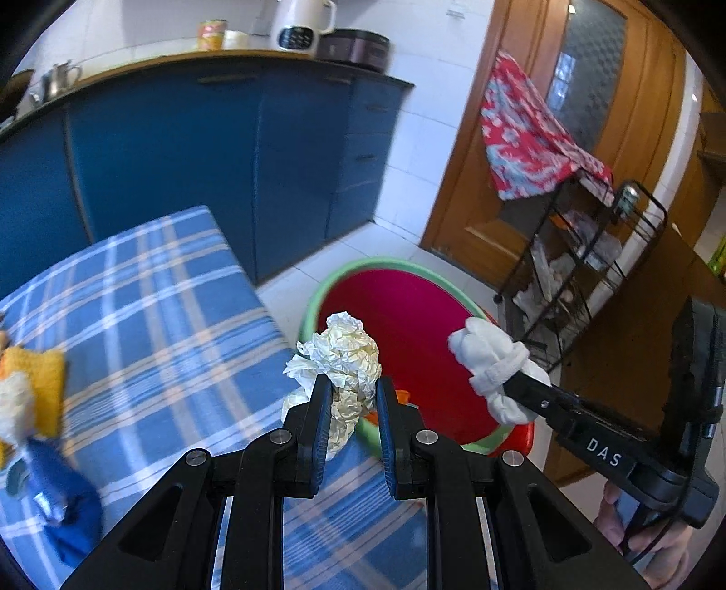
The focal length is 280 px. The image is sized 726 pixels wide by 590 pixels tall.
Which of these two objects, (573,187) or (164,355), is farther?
(573,187)

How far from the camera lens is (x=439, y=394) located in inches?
16.65

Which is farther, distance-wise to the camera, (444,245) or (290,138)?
(444,245)

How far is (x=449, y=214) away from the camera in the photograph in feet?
4.015

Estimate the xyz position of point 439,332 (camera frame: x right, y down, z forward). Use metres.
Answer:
(0.119, 0.033, 0.394)

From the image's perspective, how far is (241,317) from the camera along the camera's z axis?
8.90 inches

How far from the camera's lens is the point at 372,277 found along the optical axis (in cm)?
34.4

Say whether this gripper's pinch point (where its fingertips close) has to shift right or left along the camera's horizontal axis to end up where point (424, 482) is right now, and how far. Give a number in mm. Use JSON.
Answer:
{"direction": "right", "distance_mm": 18}

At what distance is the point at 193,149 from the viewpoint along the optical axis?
479mm

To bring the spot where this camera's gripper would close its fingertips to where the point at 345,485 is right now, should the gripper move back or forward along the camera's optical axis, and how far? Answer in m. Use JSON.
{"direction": "forward", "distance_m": 0.020}

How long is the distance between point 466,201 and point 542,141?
46.7 centimetres

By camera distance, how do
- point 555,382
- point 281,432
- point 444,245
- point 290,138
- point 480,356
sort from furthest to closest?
1. point 444,245
2. point 555,382
3. point 290,138
4. point 480,356
5. point 281,432

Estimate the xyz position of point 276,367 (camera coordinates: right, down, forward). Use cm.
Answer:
(-6.1, 4.3, 20.1)

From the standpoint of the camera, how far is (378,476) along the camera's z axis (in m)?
0.158

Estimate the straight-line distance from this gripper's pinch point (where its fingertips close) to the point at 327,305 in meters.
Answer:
0.165

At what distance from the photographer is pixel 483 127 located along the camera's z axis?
851 millimetres

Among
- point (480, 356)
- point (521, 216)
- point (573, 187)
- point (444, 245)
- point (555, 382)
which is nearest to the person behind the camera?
point (480, 356)

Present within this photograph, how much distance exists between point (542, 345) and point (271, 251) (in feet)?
3.620

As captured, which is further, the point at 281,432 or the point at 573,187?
the point at 573,187

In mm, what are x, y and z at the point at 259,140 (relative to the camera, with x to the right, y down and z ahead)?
(-260, -454, 616)

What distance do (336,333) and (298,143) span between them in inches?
32.49

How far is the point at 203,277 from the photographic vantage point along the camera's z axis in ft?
0.816

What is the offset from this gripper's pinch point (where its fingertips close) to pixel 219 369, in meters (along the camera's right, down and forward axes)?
(-0.103, 0.010, 0.058)

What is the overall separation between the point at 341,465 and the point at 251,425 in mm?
65

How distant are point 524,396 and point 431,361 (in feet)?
0.887

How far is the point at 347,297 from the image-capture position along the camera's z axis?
1.090 ft

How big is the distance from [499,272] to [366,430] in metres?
1.265
